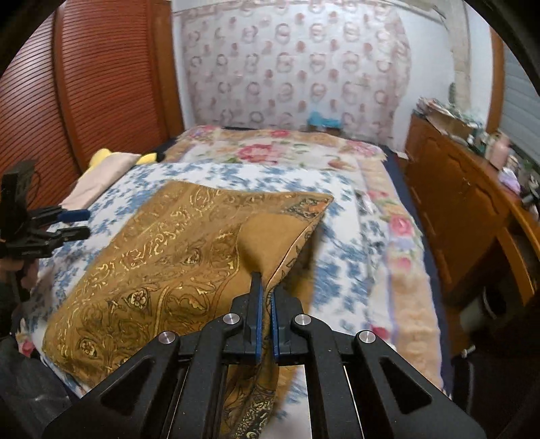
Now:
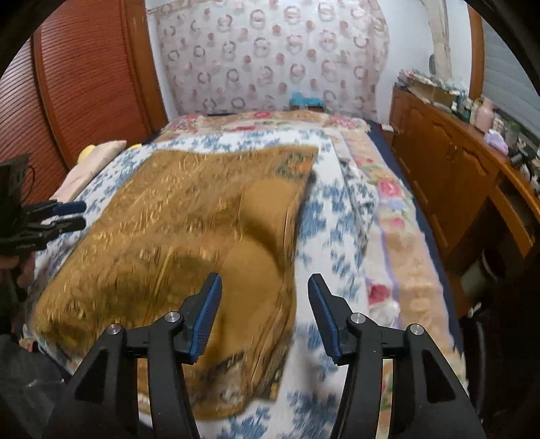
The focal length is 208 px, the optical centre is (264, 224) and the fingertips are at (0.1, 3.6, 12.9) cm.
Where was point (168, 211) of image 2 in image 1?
[173, 245]
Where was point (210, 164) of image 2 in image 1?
[222, 203]
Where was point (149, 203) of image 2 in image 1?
[156, 235]
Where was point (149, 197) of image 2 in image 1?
[156, 230]
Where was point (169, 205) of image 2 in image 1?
[176, 240]
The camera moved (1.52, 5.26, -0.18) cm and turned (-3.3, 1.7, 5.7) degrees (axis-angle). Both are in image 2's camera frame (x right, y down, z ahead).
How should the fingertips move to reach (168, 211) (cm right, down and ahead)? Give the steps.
Match in image 1: (173, 245)
Lens distortion: too large to triangulate
Depth by eye ~ 24.2 cm
Right of the camera ~ -12.1 cm
Down from the camera ~ -1.6 cm
Offset = (right, down, depth) - fingertips = (-12.1, -1.6, 24.2) - (0.1, 3.6, 12.9) = (-12.2, -5.2, 11.3) cm
Would the fingertips close on that exact spot? no
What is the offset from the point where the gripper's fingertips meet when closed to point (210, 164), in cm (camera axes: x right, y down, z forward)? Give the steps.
Match in image 1: (222, 203)
Lens distortion: too large to triangulate
Depth by eye ~ 30.6 cm
Right of the camera ~ -8.3 cm
Down from the camera ~ -9.3 cm
Offset = (right, down, depth) - fingertips = (-8.3, -9.3, 30.6) - (0.1, 3.6, 12.9) = (-8.4, -12.9, 17.7) cm
Would the fingertips close on that exact spot? no
